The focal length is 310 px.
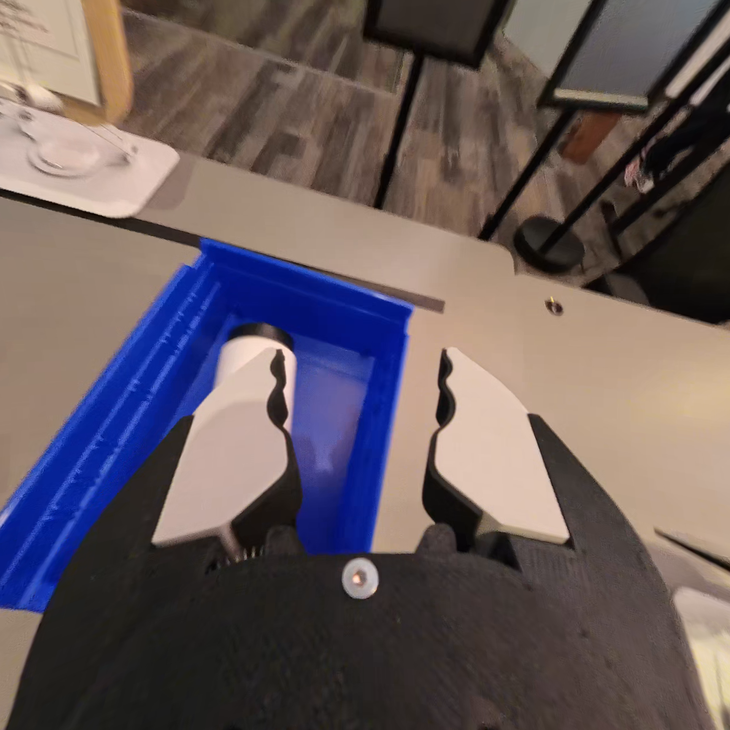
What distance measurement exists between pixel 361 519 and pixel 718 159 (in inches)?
184.48

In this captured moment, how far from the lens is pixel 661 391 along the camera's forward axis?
0.499 meters

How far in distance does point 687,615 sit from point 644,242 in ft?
7.972

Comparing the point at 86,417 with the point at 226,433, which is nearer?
the point at 226,433

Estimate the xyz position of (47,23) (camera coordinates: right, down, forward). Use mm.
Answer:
(-256, -275, 246)

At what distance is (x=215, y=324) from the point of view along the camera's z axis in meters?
0.339

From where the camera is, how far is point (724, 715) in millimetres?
319

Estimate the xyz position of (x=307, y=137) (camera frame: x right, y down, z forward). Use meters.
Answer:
(-0.331, -1.313, 1.770)

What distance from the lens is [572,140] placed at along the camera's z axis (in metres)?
2.182

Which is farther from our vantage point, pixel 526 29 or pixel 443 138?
pixel 526 29

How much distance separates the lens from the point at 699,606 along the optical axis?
14.25 inches

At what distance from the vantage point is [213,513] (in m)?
0.064

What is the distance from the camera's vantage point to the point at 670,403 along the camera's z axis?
0.492 meters

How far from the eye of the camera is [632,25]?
0.430 metres

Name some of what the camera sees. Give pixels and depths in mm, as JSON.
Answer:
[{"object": "white tray", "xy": [99, 178], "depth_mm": 414}, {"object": "dark wood-patterned floor", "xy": [276, 99], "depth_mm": 1887}, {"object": "blue bin", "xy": [118, 395], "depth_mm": 231}]

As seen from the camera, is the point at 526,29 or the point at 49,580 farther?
the point at 526,29

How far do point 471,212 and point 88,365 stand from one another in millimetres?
1914

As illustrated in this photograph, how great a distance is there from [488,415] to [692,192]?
11.963ft
